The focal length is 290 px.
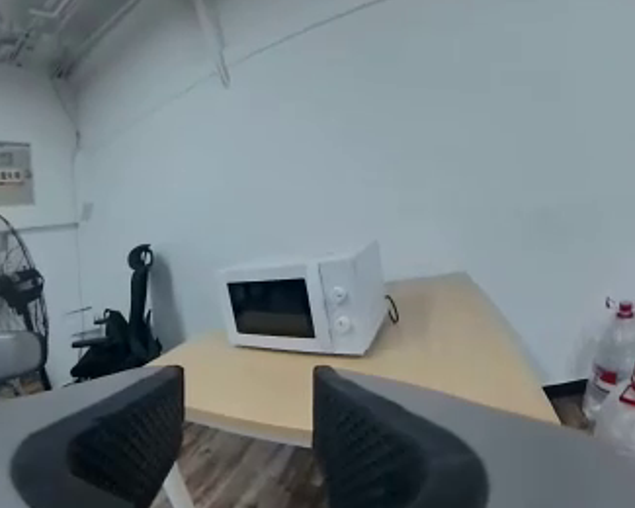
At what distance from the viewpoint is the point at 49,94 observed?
1.944 m

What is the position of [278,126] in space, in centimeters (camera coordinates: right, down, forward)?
(-21.1, -76.0, 167.1)

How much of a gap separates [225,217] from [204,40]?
132.6cm

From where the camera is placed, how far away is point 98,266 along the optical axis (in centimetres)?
232.8

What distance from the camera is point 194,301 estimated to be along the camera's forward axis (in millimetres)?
2061

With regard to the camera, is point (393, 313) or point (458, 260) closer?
point (393, 313)

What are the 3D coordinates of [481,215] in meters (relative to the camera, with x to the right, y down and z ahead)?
(0.813, -0.172, 1.443)

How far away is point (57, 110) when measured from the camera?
2043 millimetres

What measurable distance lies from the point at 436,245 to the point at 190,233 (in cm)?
156.4

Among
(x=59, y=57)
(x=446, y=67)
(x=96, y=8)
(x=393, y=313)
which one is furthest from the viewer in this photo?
(x=59, y=57)

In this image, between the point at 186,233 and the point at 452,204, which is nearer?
the point at 452,204

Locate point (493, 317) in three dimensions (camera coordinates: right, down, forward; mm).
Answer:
(519, 189, 858)

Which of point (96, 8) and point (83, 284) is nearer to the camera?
point (96, 8)

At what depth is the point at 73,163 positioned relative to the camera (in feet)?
7.416

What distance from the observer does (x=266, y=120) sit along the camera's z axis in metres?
1.688

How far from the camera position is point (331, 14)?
1.461 m

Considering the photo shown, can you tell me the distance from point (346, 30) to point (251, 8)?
71.0 centimetres

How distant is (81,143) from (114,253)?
1.227 metres

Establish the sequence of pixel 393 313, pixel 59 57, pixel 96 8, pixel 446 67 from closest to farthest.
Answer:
pixel 393 313, pixel 446 67, pixel 96 8, pixel 59 57

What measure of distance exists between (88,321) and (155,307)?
917 mm

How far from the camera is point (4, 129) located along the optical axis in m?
1.562

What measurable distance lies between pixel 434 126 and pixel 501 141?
334 millimetres

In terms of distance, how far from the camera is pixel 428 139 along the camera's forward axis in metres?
1.456
